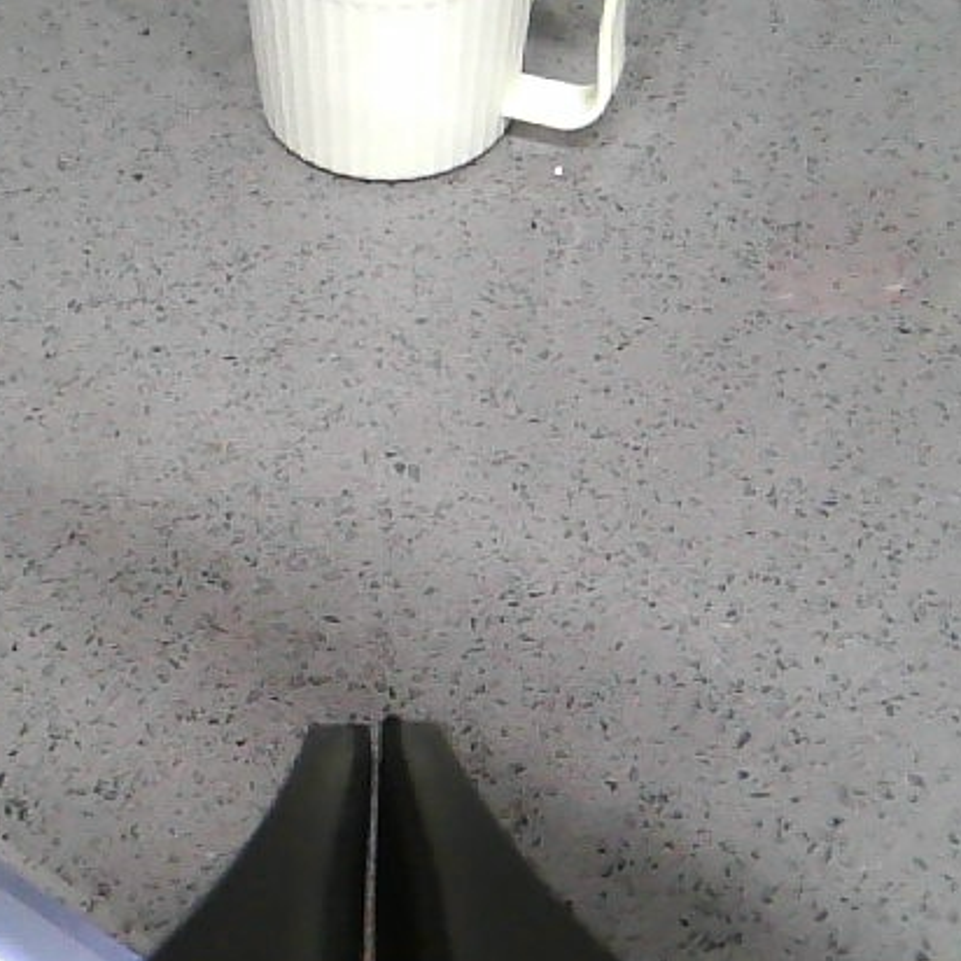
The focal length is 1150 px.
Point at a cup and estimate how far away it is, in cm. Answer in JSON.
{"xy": [381, 89], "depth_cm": 29.9}
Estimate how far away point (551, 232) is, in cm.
31.3
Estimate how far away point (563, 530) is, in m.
0.254
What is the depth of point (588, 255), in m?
0.308
